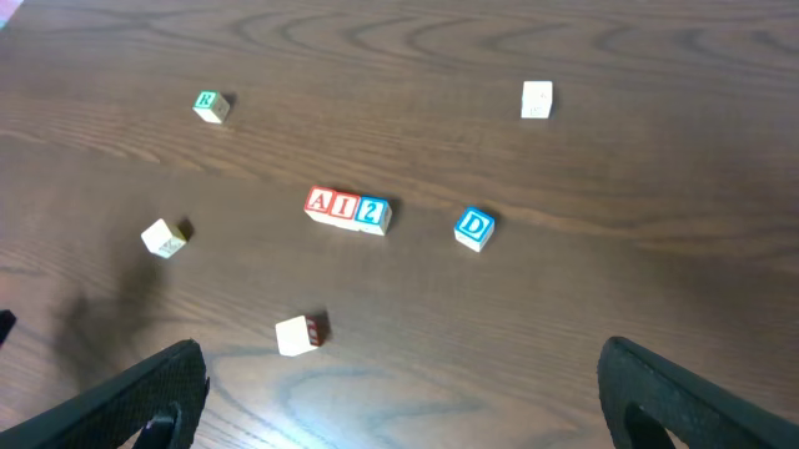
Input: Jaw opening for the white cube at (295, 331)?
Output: Around 4.0 cm, I'd say.
